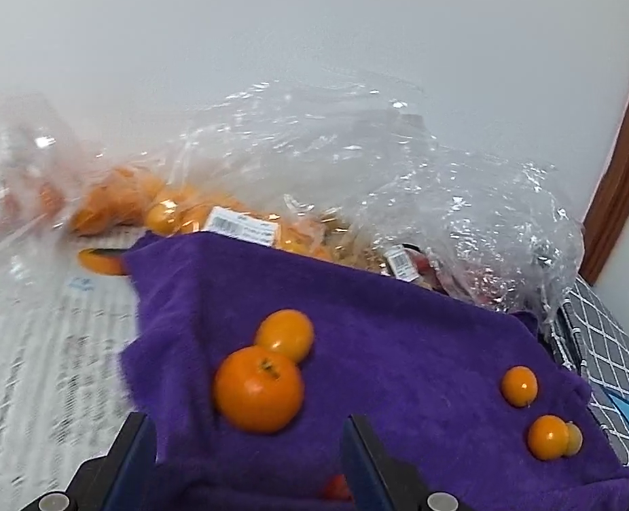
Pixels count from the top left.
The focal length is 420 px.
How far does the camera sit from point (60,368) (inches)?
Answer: Close to 7.0in.
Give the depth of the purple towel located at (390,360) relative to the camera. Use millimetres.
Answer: Roughly 297mm from the viewpoint.
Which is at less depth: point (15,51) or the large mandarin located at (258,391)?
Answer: Looks like the large mandarin located at (258,391).
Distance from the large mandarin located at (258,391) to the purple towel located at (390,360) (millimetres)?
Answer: About 145mm.
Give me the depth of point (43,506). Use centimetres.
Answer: 5.9cm or so.
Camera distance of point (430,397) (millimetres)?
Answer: Estimated at 275mm.
